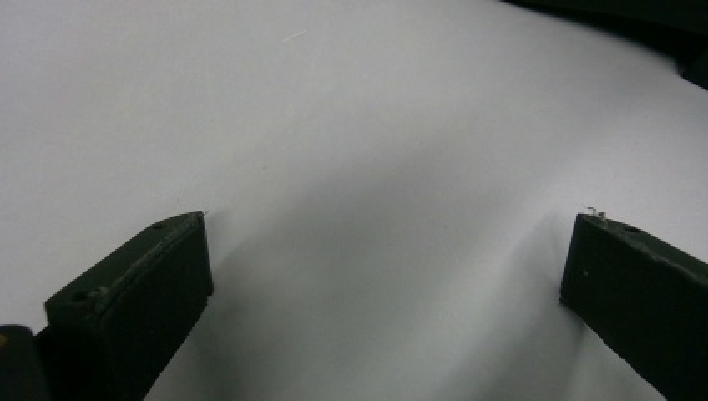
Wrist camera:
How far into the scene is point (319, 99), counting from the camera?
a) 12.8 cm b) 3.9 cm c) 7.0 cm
a) 12.8 cm
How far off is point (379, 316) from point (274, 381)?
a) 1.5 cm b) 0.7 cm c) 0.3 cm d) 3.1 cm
d) 3.1 cm
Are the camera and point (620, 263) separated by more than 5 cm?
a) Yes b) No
a) Yes
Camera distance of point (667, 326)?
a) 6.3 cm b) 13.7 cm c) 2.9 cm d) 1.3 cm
a) 6.3 cm
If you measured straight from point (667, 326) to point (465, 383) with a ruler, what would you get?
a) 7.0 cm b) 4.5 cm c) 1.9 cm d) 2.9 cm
b) 4.5 cm
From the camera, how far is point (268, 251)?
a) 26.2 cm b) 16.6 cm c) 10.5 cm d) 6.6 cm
c) 10.5 cm
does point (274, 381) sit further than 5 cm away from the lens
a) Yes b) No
a) Yes
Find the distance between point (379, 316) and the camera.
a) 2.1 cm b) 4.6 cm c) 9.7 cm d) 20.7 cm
c) 9.7 cm
